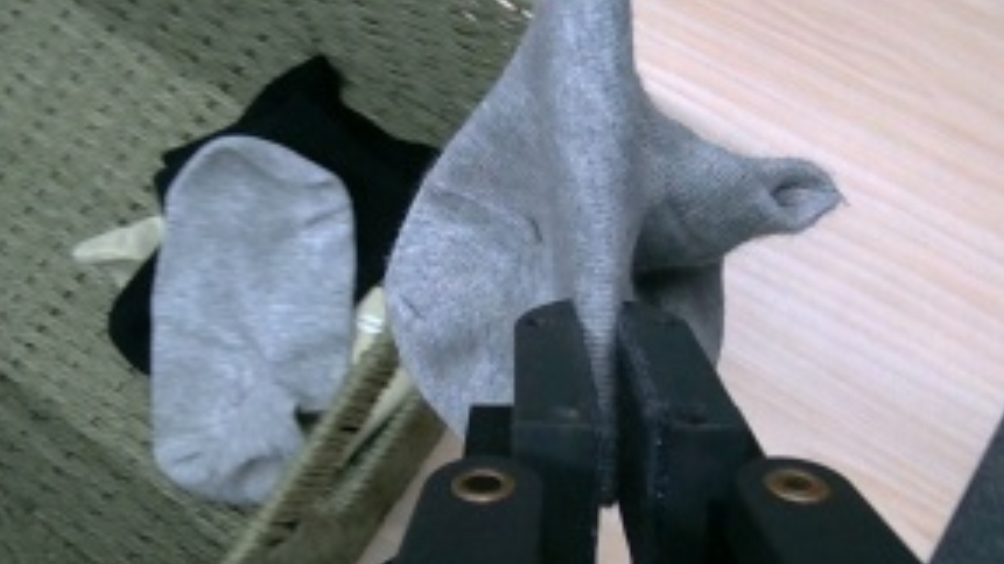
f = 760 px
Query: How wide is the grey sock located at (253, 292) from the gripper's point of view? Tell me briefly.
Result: Around 0.075 metres across.
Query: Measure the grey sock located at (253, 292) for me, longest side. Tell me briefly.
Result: Somewhere around 0.145 metres.
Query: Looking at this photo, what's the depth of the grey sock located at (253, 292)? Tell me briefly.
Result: Approximately 0.306 metres.
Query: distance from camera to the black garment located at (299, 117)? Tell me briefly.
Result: Its depth is about 0.327 metres.
